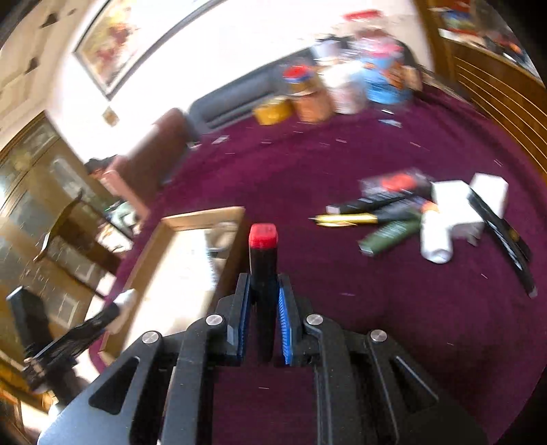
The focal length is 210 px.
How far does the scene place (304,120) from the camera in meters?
0.465

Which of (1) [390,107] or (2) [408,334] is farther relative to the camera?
(1) [390,107]

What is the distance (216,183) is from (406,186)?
0.386 m

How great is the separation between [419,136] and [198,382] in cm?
41.2

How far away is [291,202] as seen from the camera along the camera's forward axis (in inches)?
12.33

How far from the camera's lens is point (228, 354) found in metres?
0.062

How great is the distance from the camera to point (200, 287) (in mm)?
283

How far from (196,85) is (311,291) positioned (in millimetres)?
1945

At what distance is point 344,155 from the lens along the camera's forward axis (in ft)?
1.066

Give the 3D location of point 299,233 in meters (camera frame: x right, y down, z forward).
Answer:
(0.047, 0.010, 0.269)

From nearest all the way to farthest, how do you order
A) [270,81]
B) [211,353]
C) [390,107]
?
[211,353]
[390,107]
[270,81]

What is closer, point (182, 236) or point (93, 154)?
point (182, 236)

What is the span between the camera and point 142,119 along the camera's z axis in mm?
1809

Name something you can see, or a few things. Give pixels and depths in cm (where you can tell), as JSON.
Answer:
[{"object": "red cap", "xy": [263, 237]}, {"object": "box", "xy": [202, 216], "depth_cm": 34.5}]

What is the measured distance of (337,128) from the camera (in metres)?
0.387

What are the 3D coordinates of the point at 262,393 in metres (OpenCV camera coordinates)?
(-0.001, 0.164, 0.158)

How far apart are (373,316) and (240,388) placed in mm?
151

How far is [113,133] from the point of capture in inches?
77.55
